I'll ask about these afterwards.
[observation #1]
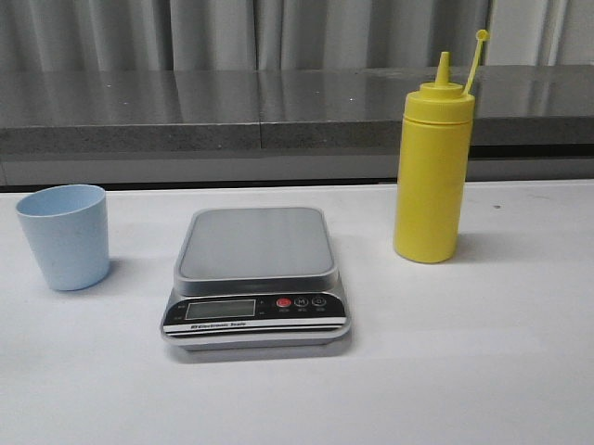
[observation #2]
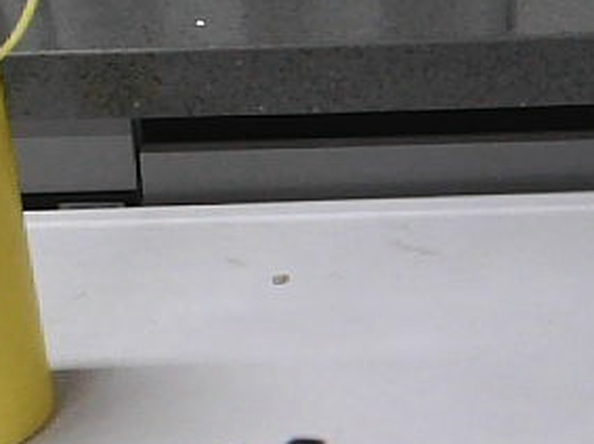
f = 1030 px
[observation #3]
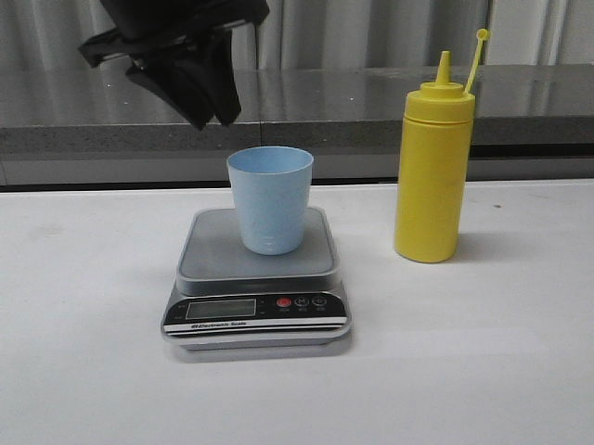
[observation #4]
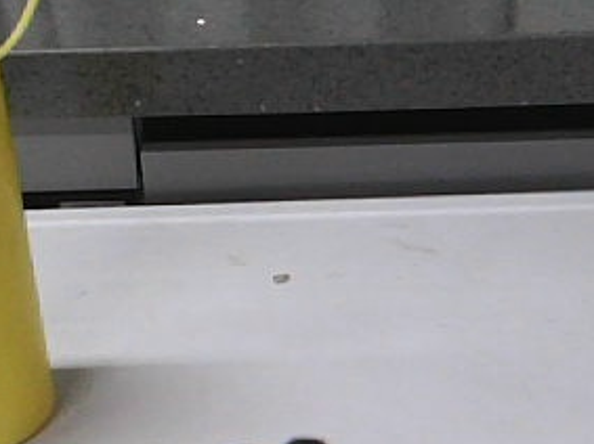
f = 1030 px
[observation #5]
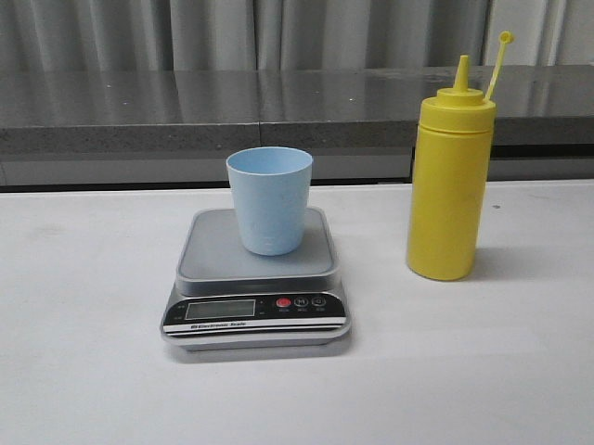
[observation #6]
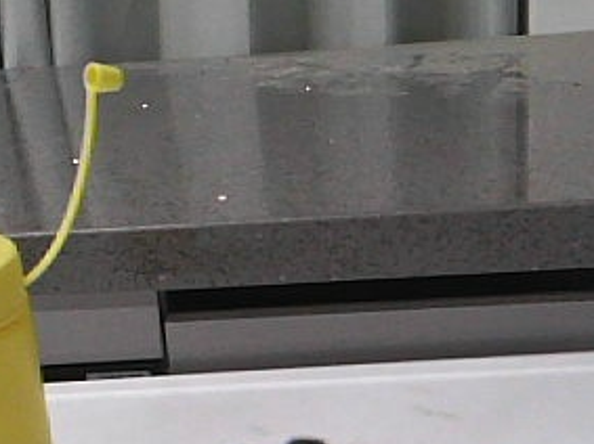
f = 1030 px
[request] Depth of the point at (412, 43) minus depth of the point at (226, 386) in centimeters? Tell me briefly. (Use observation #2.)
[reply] 11.8 centimeters more distance.
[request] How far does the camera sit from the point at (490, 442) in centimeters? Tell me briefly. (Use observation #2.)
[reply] That's 40.4 centimeters.
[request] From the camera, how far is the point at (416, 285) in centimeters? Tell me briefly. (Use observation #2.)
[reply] It's about 51.4 centimeters away.
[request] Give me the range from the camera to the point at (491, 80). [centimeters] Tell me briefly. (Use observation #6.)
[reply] Depth: 92.7 centimeters.
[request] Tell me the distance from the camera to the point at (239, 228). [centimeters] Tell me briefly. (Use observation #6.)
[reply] Approximately 58.2 centimeters.
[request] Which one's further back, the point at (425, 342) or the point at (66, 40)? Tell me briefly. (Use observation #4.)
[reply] Farther: the point at (66, 40)
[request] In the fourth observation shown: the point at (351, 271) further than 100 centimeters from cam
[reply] No.
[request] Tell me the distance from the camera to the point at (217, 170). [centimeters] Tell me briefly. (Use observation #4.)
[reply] Somewhere near 60.7 centimeters.
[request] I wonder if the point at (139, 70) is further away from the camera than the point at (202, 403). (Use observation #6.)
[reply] Yes.
